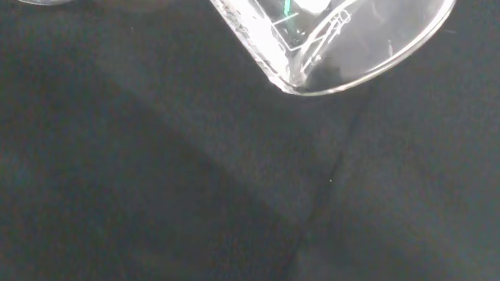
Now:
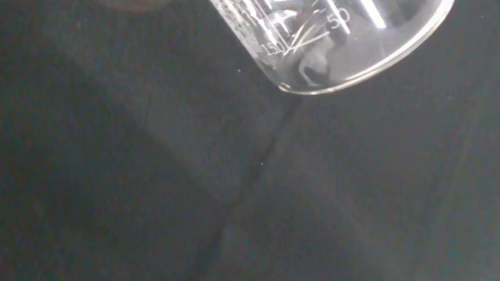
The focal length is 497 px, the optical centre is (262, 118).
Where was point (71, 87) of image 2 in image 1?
[128, 117]
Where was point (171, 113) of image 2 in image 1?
[228, 134]
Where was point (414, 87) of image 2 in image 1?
[492, 88]
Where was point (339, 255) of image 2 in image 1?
[433, 275]
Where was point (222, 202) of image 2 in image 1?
[293, 222]
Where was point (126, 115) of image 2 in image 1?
[184, 139]
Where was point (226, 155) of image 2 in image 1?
[291, 173]
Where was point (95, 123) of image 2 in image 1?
[154, 149]
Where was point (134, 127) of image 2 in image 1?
[193, 150]
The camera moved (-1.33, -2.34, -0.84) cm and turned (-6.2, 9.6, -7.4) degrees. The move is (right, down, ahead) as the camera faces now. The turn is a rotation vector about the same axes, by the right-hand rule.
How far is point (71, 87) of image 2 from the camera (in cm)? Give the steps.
Match in image 1: (128, 117)
Lens distortion: small
With the camera's turn undone = (128, 117) rotated by (6.2, -9.6, 7.4) degrees = (37, 37)
Shift in y = 37 - 87 = -50 px
Pixels from centre = 37 - 118 = -81 px
Depth = (focal length × move down - pixels from centre × move ahead) / shift = (497 × (-2.34) - (-81) × (-0.84)) / (-50) = (-1162.98 - 68.04) / (-50) = -1231.02 / (-50) = 24.6 cm
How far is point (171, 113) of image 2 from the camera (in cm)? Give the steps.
Match in image 1: (228, 134)
Lens distortion: small
With the camera's turn undone = (228, 134) rotated by (6.2, -9.6, 7.4) degrees = (144, 70)
Shift in y = 70 - 113 = -43 px
Pixels from centre = 70 - 118 = -48 px
Depth = (focal length × move down - pixels from centre × move ahead) / shift = (497 × (-2.34) - (-48) × (-0.84)) / (-43) = (-1162.98 - 40.32) / (-43) = -1203.3 / (-43) = 28.0 cm
